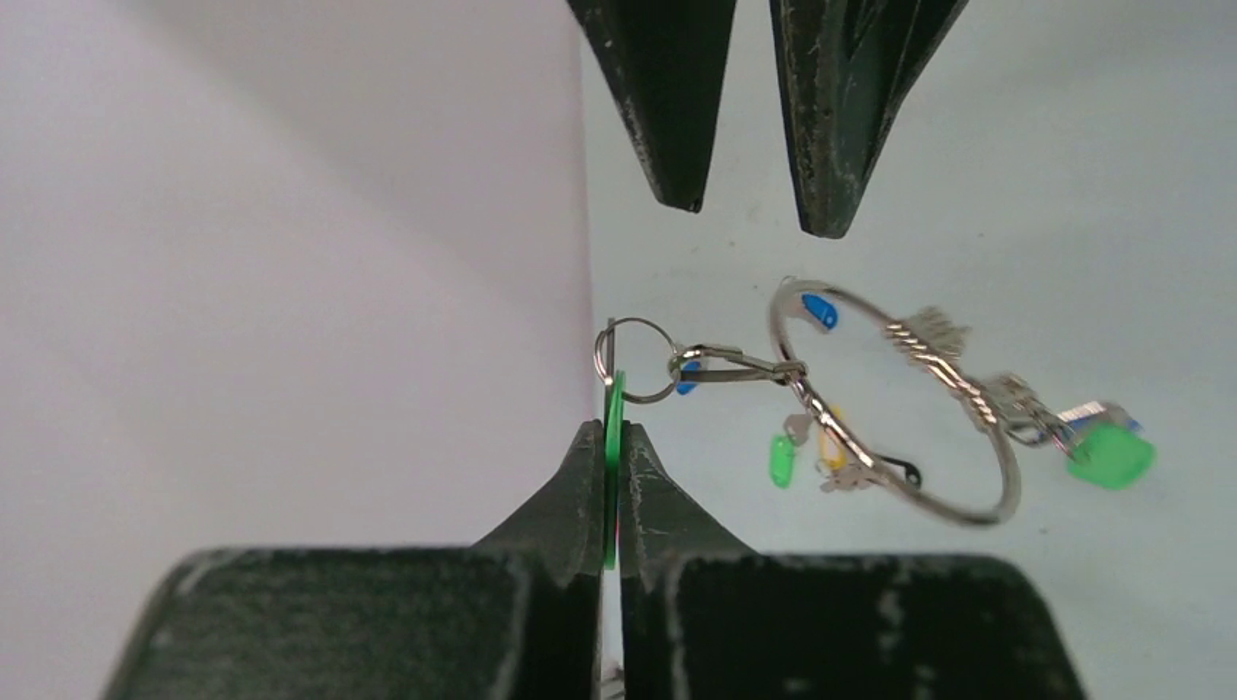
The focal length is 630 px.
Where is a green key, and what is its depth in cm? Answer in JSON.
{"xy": [1115, 455], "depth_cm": 33.7}
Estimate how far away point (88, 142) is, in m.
0.502
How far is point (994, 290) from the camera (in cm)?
38.0
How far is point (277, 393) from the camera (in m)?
0.596
